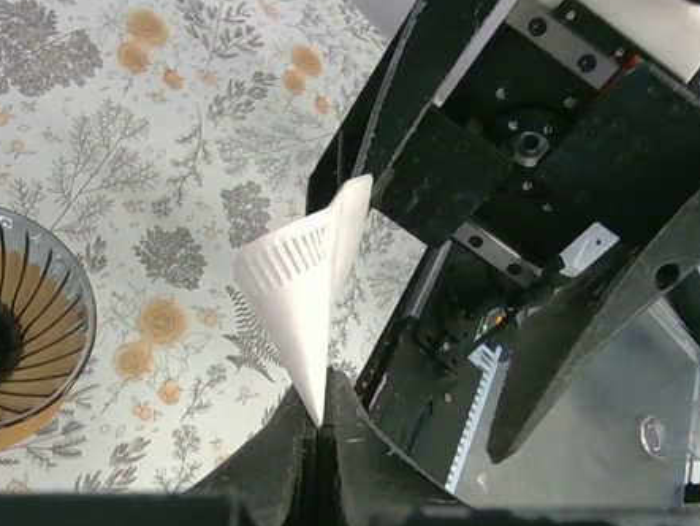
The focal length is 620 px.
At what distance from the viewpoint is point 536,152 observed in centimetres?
21.1

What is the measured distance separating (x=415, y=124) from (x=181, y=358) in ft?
1.176

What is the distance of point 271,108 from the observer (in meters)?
0.651

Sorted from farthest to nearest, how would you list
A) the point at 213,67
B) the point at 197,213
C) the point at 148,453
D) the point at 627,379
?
1. the point at 627,379
2. the point at 213,67
3. the point at 197,213
4. the point at 148,453

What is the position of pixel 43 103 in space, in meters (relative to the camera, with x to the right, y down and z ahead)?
(-0.250, -0.130, 0.504)

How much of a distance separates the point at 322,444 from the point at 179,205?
0.478 m

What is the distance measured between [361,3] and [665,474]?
74.8cm

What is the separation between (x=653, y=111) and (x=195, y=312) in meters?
0.404

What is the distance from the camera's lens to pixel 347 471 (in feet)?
0.279

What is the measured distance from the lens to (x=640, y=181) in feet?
0.669

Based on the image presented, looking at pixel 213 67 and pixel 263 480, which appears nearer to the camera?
pixel 263 480

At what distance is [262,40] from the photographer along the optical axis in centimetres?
67.8

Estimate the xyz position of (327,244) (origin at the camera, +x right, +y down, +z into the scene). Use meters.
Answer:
(-0.004, -0.003, 0.115)

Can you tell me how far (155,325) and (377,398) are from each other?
22.5cm

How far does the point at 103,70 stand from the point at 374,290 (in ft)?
1.075

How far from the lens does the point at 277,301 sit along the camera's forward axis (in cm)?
10.6

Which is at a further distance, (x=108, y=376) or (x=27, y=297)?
(x=108, y=376)

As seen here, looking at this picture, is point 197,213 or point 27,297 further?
point 197,213

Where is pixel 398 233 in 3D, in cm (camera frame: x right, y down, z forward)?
(5.3, -3.2, 69.7)

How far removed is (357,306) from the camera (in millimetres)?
625

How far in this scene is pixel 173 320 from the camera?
0.504 meters

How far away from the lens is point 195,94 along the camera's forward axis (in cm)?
59.9

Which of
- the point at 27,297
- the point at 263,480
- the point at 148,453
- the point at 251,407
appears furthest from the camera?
the point at 251,407
